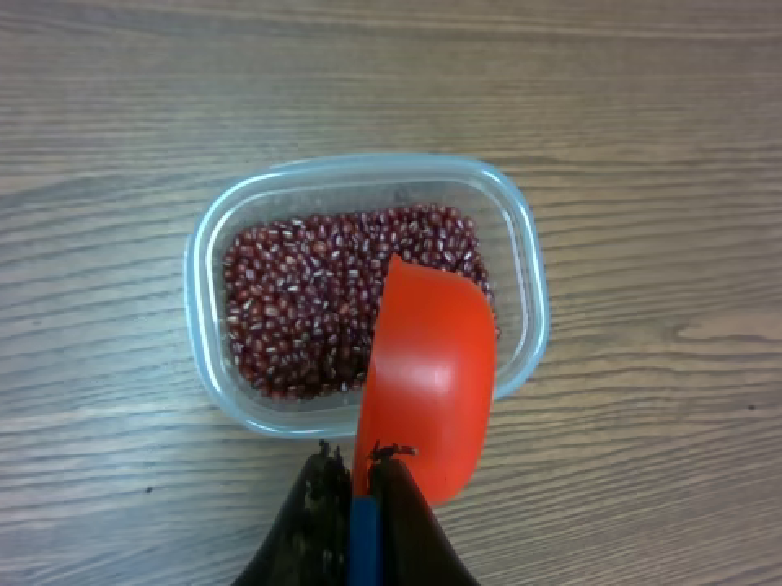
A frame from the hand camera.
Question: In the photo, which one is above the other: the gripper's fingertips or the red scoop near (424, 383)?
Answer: the red scoop near (424, 383)

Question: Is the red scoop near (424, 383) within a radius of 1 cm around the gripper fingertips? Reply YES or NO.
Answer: NO

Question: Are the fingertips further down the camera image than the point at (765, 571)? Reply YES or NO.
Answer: NO

